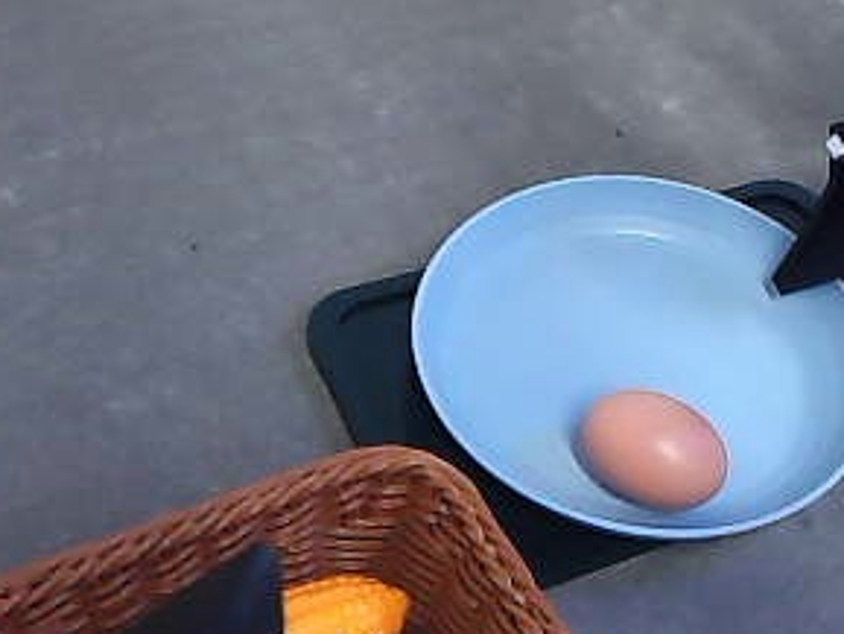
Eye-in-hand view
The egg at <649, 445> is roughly 6.1 centimeters across.
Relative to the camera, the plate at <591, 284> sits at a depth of 62.6 centimeters.
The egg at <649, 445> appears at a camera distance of 52.3 centimeters.
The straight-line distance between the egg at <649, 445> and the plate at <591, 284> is 12.2 centimeters.
